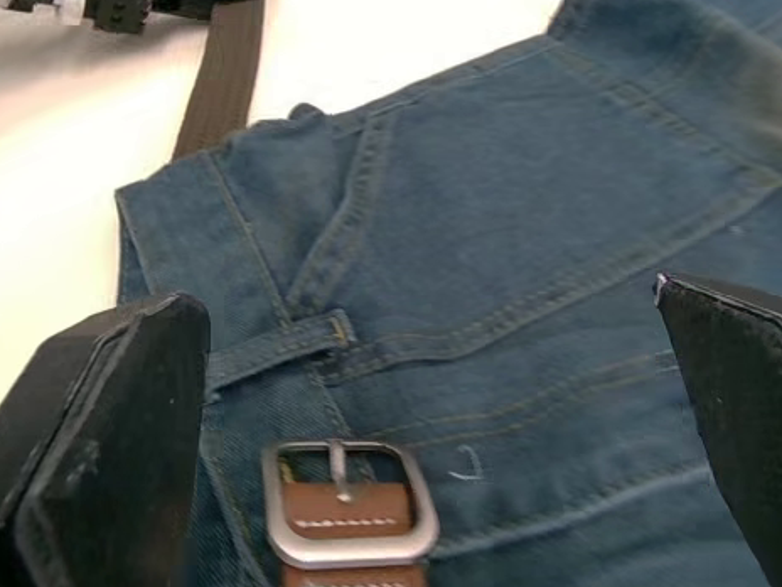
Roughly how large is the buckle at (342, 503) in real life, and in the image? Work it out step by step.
Physical size ≈ 4.0 cm
Endpoints: (267, 507), (430, 499)
Size in pixels = √((430 - 267)² + (507 - 499)²) = 163 px
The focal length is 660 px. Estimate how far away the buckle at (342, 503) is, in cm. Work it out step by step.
Distance from the camera = focal length × physical size / size in pixels = 660 × 4.0 / 163 = 16.2 cm
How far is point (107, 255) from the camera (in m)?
0.288
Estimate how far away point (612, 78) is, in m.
0.337
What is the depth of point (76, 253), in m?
0.290
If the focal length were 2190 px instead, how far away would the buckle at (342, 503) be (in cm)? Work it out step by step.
Distance from the camera = focal length × physical size / size in pixels = 2190 × 4.0 / 163 = 53.7 cm
